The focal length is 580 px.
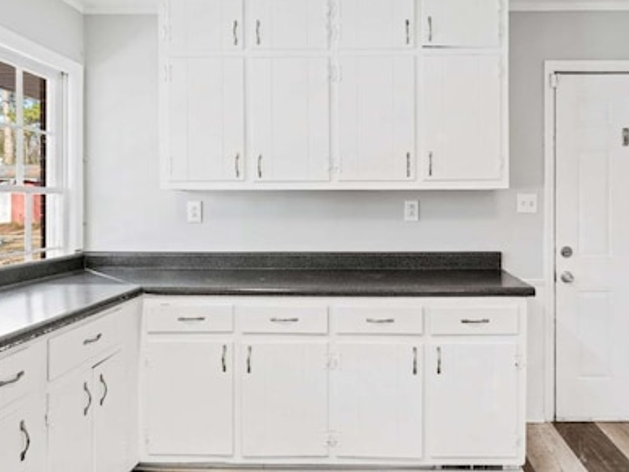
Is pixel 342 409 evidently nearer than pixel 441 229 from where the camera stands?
Yes

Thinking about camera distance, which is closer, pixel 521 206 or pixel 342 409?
pixel 342 409

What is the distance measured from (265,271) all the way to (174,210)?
2.12 ft

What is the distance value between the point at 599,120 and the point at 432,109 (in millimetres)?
1047

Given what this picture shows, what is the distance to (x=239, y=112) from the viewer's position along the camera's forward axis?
118 inches

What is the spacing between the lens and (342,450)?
264 cm

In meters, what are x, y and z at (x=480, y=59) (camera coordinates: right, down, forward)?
(0.84, -0.89, 2.82)

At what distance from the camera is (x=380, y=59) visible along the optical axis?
2881mm

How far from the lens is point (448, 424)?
8.46 feet

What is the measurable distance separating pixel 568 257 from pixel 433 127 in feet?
3.66

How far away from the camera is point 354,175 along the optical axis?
2942mm

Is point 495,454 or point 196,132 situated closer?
point 495,454

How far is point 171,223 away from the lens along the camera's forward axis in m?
3.39

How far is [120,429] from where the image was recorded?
2.60 meters

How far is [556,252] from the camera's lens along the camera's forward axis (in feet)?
10.4

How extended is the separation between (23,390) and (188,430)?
3.15 ft

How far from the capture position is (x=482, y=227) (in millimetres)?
3188

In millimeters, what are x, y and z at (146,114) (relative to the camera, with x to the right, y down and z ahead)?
(-948, -698, 3379)

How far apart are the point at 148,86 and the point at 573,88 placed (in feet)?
7.94

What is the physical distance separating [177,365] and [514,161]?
2.07 metres

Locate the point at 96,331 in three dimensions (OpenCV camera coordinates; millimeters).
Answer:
(-852, 375, 2374)
